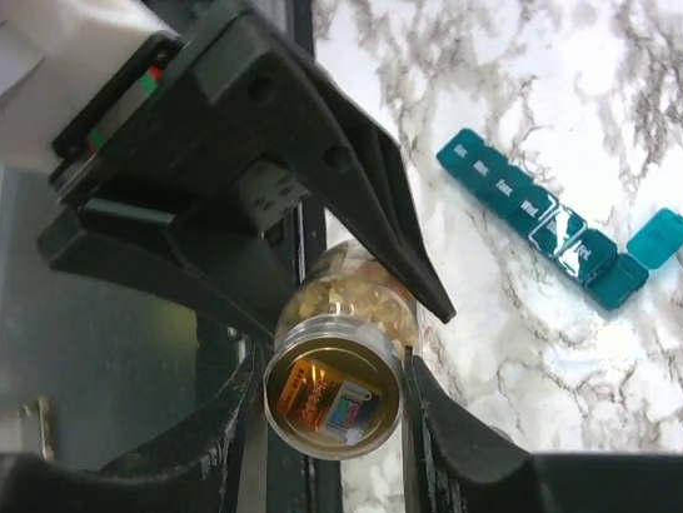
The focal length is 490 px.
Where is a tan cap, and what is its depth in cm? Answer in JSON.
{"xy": [334, 392], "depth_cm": 13.1}
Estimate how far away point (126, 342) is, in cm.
56.5
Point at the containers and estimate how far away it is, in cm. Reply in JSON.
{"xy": [539, 230], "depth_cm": 39.2}
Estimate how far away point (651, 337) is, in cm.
36.5
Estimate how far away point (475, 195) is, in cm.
42.6
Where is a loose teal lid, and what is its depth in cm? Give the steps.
Position in the image: (661, 237)
Edge pixels: (645, 224), (674, 253)
Apparent size = √((674 - 645)² + (253 - 224)²) = 41 px
Physical size ≈ 2.9 cm
Depth = focal length × physical size / apparent size = 490 × 2.9 / 41 = 34.7 cm
